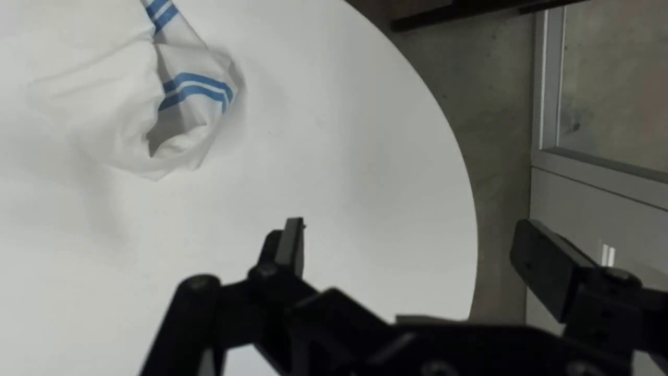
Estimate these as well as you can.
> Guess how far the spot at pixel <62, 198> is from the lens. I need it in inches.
17.6
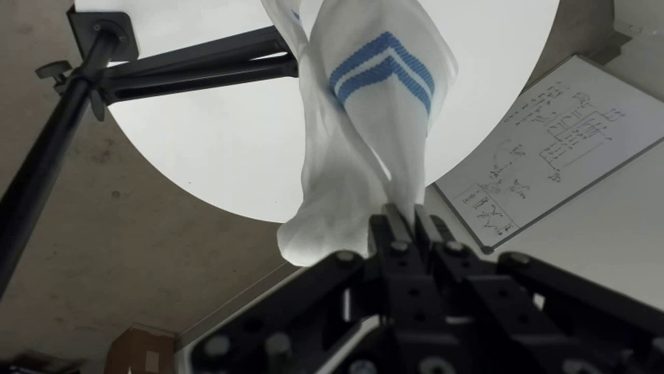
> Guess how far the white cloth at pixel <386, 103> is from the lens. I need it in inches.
7.3
